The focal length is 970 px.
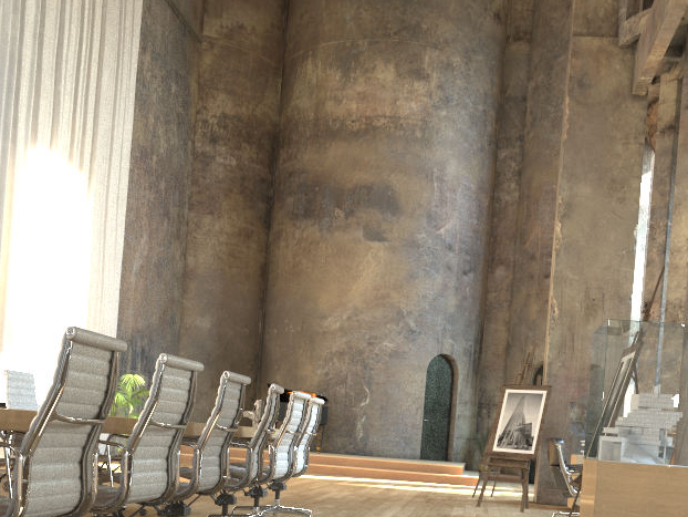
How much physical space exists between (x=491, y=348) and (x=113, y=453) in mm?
8814

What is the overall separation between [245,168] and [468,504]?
12181mm

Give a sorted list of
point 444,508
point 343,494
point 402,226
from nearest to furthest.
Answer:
1. point 444,508
2. point 343,494
3. point 402,226

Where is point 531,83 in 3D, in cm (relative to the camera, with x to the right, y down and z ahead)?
(418, -382, 2253)

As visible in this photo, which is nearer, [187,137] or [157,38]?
[157,38]

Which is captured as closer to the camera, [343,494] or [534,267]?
[343,494]

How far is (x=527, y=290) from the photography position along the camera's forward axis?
2120cm

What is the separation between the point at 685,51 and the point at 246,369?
12.1m

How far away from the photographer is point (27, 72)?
45.5 ft

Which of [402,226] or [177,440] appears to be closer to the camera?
[177,440]

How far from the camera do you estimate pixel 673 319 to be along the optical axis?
489 inches

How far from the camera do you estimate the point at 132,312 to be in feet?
59.9

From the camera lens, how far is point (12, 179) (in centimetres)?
1338

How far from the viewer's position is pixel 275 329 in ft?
70.4

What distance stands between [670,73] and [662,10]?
10.3ft

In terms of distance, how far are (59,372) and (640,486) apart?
3.70 meters

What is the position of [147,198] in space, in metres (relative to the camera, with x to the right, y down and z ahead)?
(-3.69, -1.08, 18.97)

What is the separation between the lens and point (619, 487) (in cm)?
541

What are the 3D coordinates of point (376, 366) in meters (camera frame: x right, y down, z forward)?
(0.67, 2.23, 20.12)

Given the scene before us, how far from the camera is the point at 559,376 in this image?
43.5 feet

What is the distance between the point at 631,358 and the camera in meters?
56.8

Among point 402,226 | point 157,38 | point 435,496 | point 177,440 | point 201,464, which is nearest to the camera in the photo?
point 177,440

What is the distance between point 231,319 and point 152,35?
6.02 m
